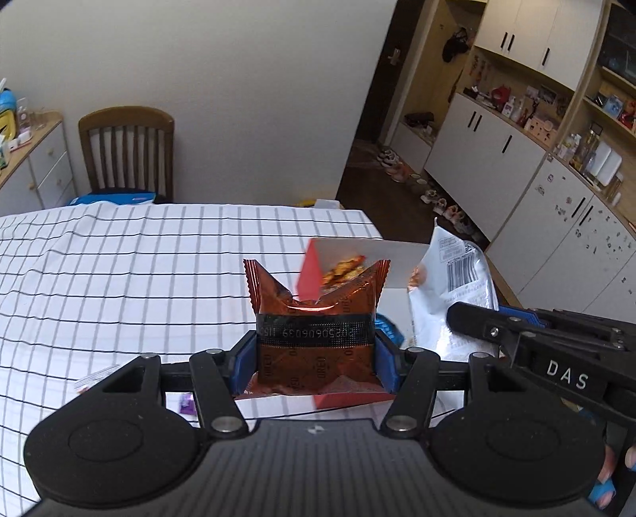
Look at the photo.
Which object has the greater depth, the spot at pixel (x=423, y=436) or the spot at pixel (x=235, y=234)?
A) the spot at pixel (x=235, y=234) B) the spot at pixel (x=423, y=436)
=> A
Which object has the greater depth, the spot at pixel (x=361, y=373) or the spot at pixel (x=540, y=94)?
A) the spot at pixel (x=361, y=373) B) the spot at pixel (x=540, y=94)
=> B
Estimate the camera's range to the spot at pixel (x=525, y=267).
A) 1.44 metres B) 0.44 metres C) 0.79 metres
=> A
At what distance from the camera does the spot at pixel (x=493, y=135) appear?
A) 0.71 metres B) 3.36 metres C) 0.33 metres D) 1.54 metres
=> D
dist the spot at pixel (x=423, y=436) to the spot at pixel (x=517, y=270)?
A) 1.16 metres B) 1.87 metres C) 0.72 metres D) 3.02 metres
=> B
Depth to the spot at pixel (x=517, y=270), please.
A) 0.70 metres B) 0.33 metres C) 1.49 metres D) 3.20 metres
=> C
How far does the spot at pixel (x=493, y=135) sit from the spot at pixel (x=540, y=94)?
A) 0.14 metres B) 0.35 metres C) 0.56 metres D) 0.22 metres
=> C
